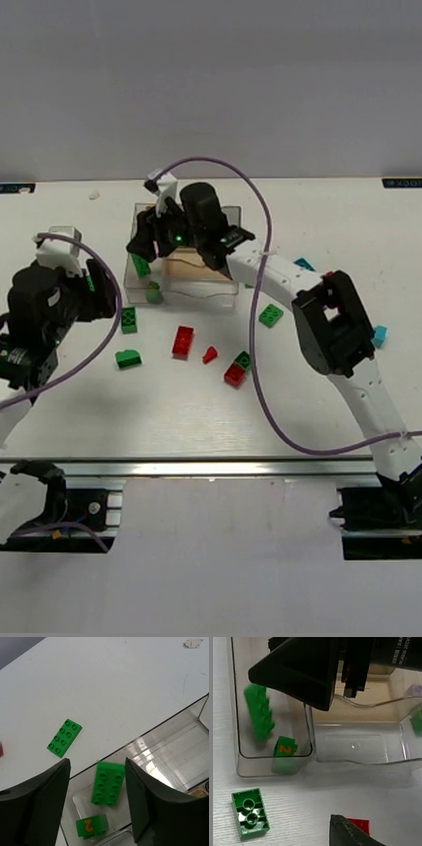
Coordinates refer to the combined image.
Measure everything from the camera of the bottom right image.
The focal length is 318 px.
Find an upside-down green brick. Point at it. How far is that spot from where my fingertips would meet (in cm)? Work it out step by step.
Where the fingertips would meet: pixel (262, 821), depth ≈ 14.9 cm
Upside-down green brick: pixel (250, 813), depth ≈ 34.3 cm
Forward = object depth - fingertip depth = 34.3 - 14.9 = 19.4 cm
Right of the fingertips ≈ -2.0 cm
Down from the fingertips ≈ 1.3 cm
Straight-line distance = sqrt(forward^2 + right^2 + down^2) = sqrt(19.4^2 + (-2.0)^2 + 1.3^2) = 19.5 cm
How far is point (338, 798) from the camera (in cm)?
39.0
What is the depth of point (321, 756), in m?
0.403
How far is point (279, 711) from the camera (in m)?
0.414
